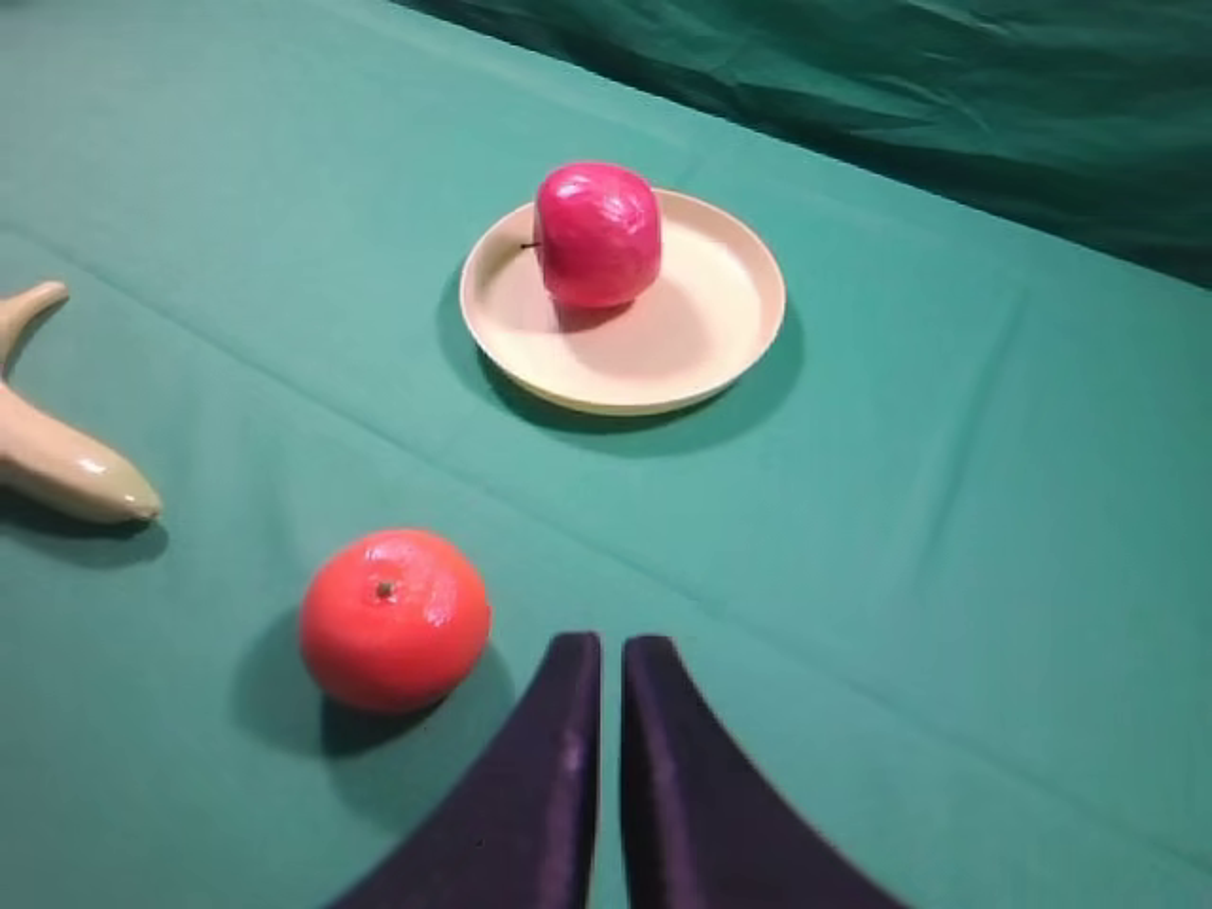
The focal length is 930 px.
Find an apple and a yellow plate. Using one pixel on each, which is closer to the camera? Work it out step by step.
Apple: at (597, 231), depth: about 48.3 cm
Yellow plate: at (720, 322), depth: about 54.1 cm
Compare the depths: 48.3 < 54.1
Closer: apple
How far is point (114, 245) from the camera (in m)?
0.58
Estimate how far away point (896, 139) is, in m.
0.66
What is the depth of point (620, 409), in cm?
48.8
